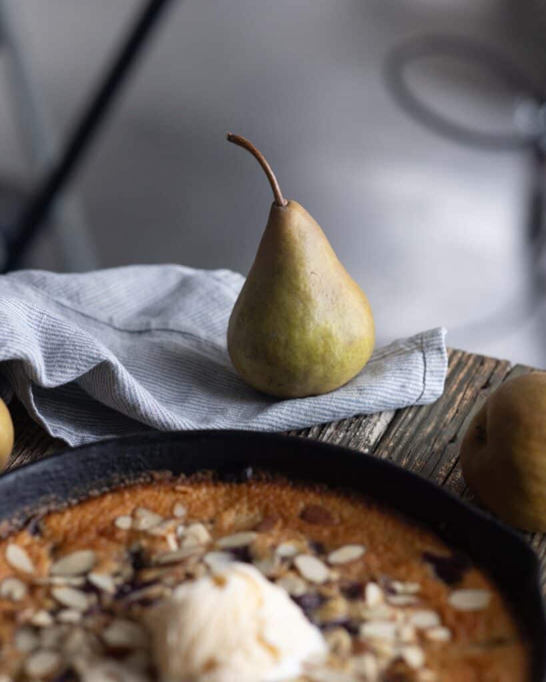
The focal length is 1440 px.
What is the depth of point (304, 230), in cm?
68.1
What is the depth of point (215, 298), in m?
0.781
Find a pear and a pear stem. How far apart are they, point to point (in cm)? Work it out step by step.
Pear: at (297, 308), depth ≈ 67.5 cm
Pear stem: at (262, 163), depth ≈ 65.3 cm
Difference across the image ≈ 6.7 cm
Depth difference = 67.5 - 65.3 = 2.2 cm
Total distance = sqrt(difference across the image^2 + depth difference^2) = sqrt(6.7^2 + 2.2^2) = 7.1 cm
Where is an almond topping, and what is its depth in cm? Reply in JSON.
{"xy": [75, 563], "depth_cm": 55.4}
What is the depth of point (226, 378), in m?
0.717
